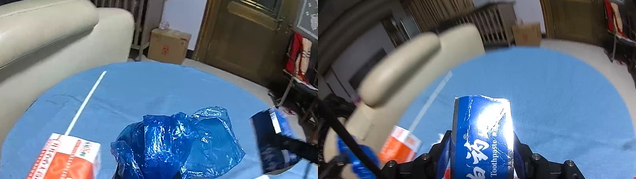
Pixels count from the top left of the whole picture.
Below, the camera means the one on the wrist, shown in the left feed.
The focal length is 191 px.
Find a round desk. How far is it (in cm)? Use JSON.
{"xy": [164, 87], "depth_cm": 60.8}
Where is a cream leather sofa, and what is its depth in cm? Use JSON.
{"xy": [18, 33], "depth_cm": 34.4}
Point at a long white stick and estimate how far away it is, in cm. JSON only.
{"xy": [85, 103], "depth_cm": 48.1}
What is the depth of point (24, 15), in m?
0.353
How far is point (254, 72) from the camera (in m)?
2.480
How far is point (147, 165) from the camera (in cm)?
9.2
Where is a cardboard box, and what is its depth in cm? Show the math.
Pixel: (168, 45)
Opposite edges: (149, 43), (187, 48)
Apparent span = sqrt((187 - 149)^2 + (48 - 43)^2) = 38 px
Actual span ≈ 46.9 cm
Distance = focal length * actual span / apparent span = 191 * 46.9 / 38 = 235.7 cm
